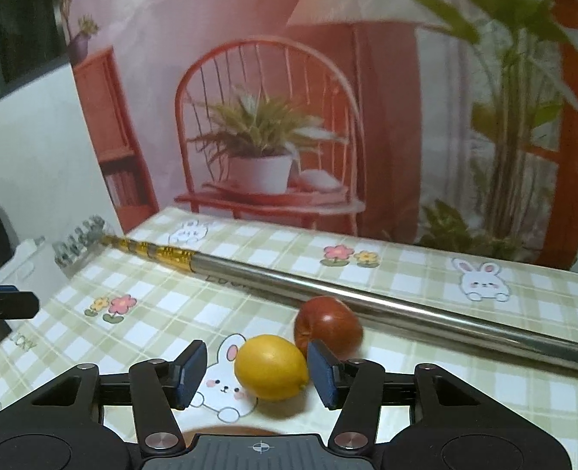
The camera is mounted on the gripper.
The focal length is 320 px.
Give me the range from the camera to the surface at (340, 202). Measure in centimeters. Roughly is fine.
That's 66 centimeters.
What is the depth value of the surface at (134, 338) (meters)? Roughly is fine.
The depth is 0.33 meters.
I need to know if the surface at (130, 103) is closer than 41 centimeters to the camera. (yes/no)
No.
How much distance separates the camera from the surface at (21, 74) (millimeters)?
Close to 981 millimeters.
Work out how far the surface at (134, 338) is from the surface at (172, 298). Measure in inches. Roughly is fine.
It comes to 3 inches.
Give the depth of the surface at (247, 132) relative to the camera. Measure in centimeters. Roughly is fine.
It's about 64 centimeters away.
